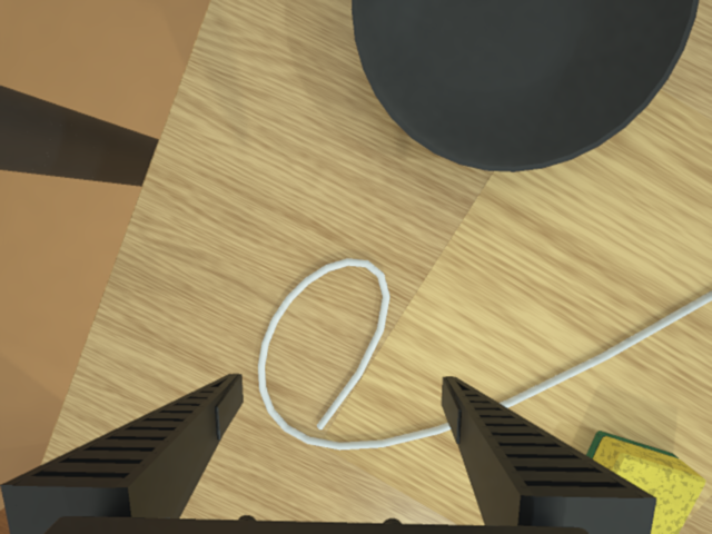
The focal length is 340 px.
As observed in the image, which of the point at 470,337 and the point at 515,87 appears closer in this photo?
the point at 515,87

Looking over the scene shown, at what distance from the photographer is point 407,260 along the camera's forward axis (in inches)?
9.39

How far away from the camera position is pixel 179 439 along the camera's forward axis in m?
0.11

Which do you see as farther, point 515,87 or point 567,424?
point 567,424

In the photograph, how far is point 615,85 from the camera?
0.20 metres

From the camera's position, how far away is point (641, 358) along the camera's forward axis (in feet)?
0.78

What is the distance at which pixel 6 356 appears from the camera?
1249 millimetres

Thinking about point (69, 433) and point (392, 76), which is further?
point (69, 433)

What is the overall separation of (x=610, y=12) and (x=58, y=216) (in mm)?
1495

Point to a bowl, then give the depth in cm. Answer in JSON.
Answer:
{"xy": [517, 72], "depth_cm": 21.2}

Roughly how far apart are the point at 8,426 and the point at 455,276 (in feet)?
6.03

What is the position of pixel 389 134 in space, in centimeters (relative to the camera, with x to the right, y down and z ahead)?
(2.2, -8.8, 22.7)

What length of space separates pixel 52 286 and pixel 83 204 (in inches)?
12.59

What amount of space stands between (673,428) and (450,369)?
16.3 cm

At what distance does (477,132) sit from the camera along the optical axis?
0.21 m

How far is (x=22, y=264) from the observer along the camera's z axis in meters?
1.19

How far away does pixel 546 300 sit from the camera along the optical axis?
0.774ft

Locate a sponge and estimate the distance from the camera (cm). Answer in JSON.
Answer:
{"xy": [652, 477], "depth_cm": 22.2}

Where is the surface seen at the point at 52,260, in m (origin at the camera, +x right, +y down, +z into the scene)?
(-1.044, -0.021, 1.180)
